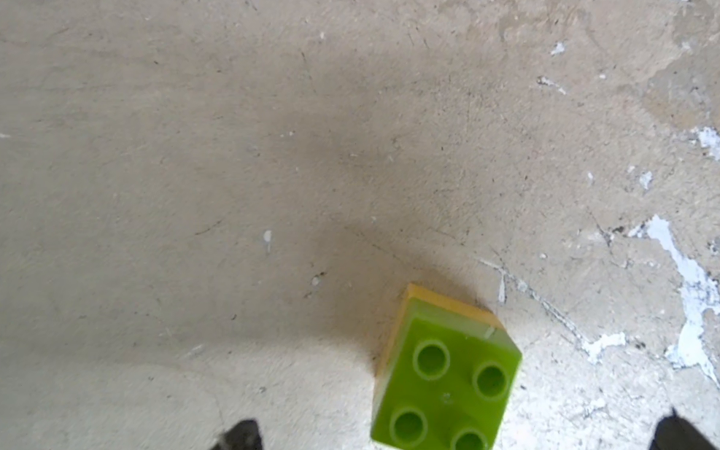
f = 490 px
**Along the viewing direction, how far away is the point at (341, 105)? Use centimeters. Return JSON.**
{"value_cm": 16}

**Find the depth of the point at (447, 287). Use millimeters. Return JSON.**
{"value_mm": 165}

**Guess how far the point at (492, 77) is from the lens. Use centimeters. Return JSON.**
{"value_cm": 16}

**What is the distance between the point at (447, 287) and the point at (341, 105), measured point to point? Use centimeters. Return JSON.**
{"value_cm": 7}

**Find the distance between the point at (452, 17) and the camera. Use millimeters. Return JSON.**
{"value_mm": 159}

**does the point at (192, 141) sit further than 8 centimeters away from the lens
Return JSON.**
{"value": true}

